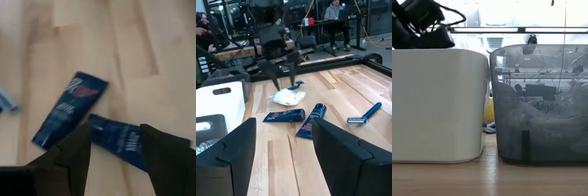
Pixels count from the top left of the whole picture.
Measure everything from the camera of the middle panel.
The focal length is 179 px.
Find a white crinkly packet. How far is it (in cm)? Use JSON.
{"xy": [287, 97], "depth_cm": 51.0}
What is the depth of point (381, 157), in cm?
6.1
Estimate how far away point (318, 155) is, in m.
0.10
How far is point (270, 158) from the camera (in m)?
0.33
